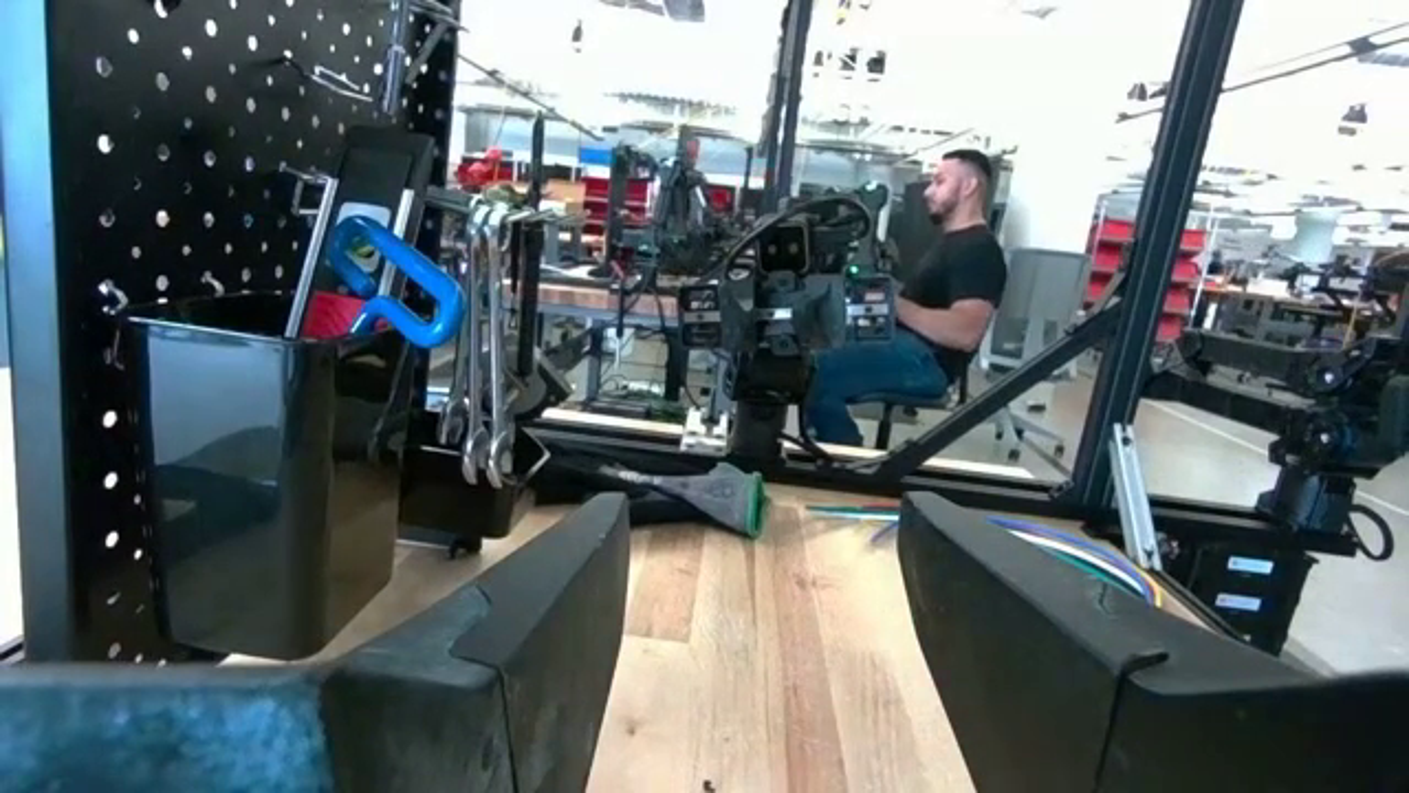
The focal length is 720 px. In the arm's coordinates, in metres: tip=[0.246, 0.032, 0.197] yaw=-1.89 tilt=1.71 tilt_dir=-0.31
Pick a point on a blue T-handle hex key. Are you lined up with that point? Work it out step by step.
Blue T-handle hex key: at (359, 230)
Going straight down, the gripper lands: below the image
Error right in the image ≈ -0.167 m
Error up in the image ≈ 0.215 m
Image right, in the arm's axes = (cos(yaw), sin(yaw)) = (cos(-1.89), sin(-1.89)) = (-0.314, -0.949)
Image up, in the arm's axes = (-sin(yaw), cos(yaw)) = (0.949, -0.314)
Move = error right × image right + error up × image up = -0.167 × (-0.314, -0.949) + 0.215 × (0.949, -0.314) = (0.256, 0.091) m
Target = tip + move = (0.246, 0.032) + (0.256, 0.091) = (0.502, 0.123) m
Length of the move = √(0.256² + 0.091²) = 0.272 m
Lined up (within 0.02 m)? 0.272 ≥ 0.02, so no
